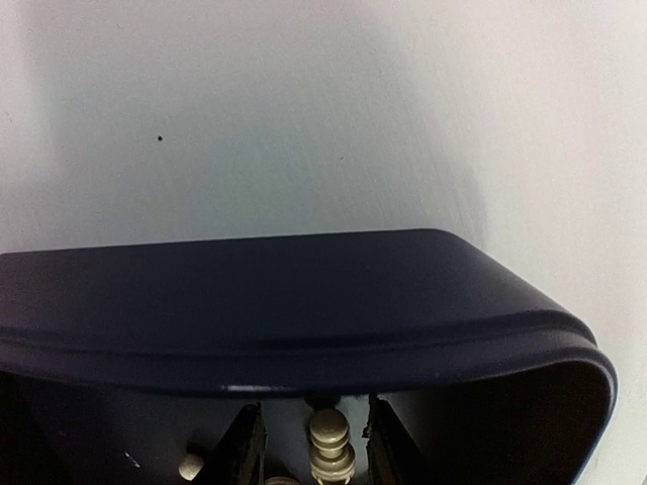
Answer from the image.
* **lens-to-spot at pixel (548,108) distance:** 84 mm
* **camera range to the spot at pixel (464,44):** 79 mm
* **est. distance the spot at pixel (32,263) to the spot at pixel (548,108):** 159 mm
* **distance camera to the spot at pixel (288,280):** 61 mm
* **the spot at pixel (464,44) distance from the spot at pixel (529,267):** 70 mm
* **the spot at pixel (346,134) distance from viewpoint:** 86 mm
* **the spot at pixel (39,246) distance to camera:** 90 mm
